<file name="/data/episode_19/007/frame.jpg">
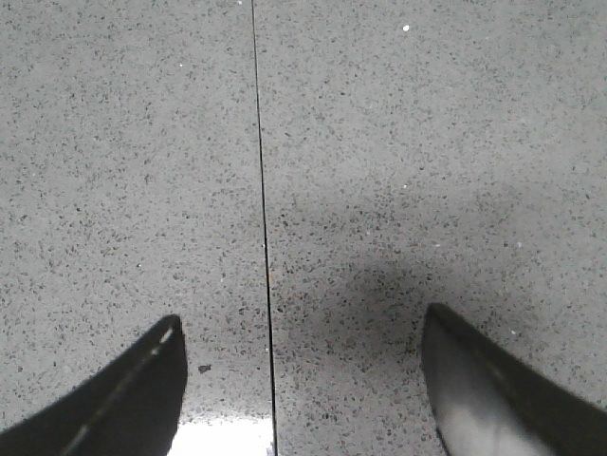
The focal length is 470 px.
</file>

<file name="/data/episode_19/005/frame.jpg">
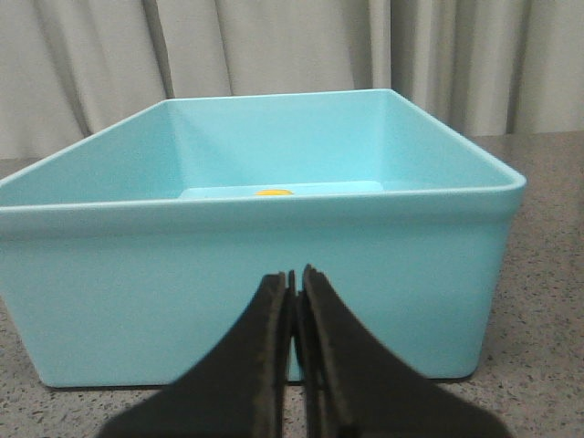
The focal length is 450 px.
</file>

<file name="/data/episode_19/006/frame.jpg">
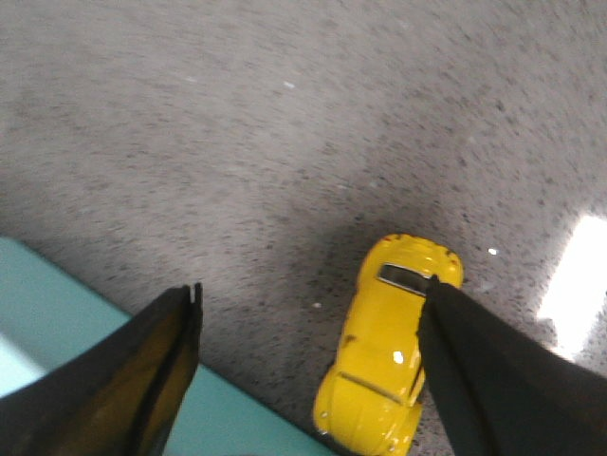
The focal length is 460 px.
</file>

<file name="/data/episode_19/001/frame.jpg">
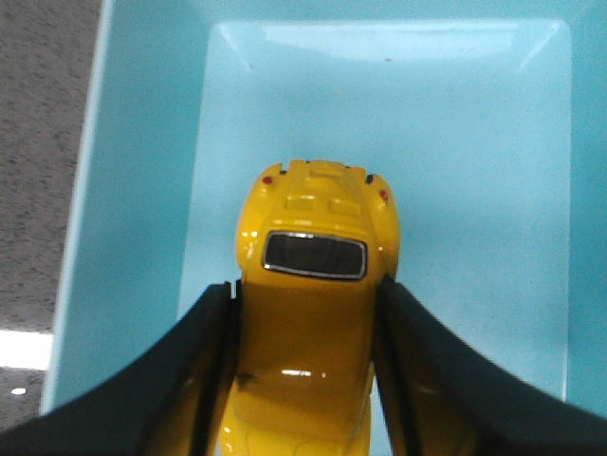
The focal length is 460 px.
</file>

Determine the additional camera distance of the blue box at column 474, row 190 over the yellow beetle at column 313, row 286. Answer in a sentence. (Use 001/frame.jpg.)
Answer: The range offset of the blue box at column 474, row 190 beyond the yellow beetle at column 313, row 286 is 6.1 in.
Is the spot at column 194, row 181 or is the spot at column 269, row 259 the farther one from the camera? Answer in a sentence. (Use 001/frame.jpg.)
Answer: From the camera's viewpoint, the farther of the spot at column 194, row 181 and the spot at column 269, row 259 is the spot at column 194, row 181.
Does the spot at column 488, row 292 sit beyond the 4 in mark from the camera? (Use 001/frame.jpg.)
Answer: Yes
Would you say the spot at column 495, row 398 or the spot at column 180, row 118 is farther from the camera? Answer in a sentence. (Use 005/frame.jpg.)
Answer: Looking at the spot at column 495, row 398 and the spot at column 180, row 118, the one further back is the spot at column 180, row 118.
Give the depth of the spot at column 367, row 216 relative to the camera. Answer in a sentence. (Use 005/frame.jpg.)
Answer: The spot at column 367, row 216 appears at a camera distance of 7.0 in.
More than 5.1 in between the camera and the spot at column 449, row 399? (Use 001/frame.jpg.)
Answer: No
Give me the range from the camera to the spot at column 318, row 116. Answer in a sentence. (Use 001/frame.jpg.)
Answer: The spot at column 318, row 116 is at a depth of 11.2 in.
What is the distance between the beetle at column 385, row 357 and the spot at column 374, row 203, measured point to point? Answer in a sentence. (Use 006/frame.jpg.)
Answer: The straight-line distance between the beetle at column 385, row 357 and the spot at column 374, row 203 is 3.4 in.
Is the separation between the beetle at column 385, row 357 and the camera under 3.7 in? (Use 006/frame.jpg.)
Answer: No
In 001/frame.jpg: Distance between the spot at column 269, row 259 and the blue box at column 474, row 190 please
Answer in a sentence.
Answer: The distance separating the spot at column 269, row 259 and the blue box at column 474, row 190 is roughly 7.4 in.
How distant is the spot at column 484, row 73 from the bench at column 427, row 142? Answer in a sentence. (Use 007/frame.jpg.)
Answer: The bench at column 427, row 142 and the spot at column 484, row 73 sit about 2.8 in from each other.
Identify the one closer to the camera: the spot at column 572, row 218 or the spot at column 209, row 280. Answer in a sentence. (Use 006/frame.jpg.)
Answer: Comparing how far the spot at column 572, row 218 and the spot at column 209, row 280 are from the camera, the nearer is the spot at column 572, row 218.
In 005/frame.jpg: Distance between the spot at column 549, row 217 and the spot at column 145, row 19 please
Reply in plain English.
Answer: Straight-line distance, the spot at column 549, row 217 to the spot at column 145, row 19: 21.7 in.
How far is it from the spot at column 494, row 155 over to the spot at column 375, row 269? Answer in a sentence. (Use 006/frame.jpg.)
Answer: Taking depth into account, the spot at column 494, row 155 and the spot at column 375, row 269 are 3.3 in apart.
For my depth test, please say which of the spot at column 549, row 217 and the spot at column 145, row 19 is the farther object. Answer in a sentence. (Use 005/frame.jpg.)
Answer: Comparing the spot at column 549, row 217 with the spot at column 145, row 19, the object at greater depth is the spot at column 145, row 19.
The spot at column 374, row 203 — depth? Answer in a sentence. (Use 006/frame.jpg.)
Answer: Along the camera's viewing axis, the spot at column 374, row 203 is 10.0 in out.
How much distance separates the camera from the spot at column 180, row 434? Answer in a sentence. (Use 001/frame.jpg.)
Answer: In camera coordinates, the spot at column 180, row 434 has a depth of 3.0 in.
